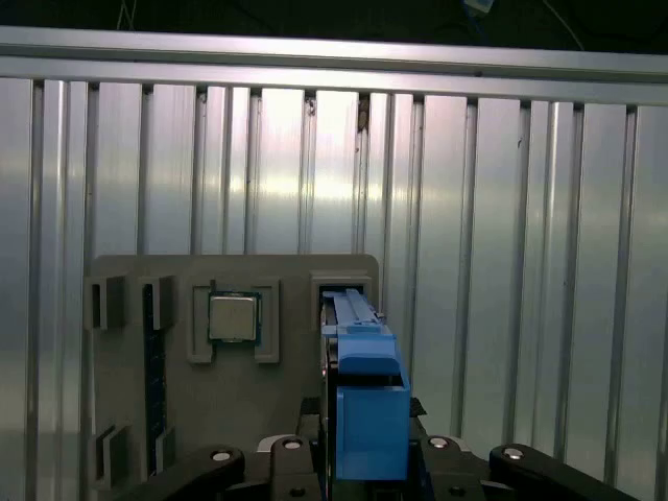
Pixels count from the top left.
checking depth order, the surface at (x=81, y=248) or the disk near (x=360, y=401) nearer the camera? The disk near (x=360, y=401)
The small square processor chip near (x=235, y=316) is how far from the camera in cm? 28.7 cm
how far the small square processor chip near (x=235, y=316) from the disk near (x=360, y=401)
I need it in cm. 18.5 cm
